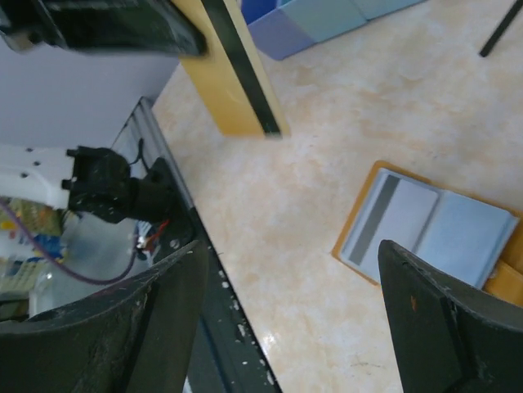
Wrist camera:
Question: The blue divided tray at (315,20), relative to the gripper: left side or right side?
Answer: The answer is right.

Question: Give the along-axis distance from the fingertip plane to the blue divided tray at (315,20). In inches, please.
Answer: 12.6 inches along the approach axis.

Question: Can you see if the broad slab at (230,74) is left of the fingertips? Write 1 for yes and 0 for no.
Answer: 1

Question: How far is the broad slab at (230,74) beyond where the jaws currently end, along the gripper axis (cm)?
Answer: Close to 8.6 centimeters.

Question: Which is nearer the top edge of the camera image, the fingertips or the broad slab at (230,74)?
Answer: The broad slab at (230,74) is closer to the top edge than the fingertips.

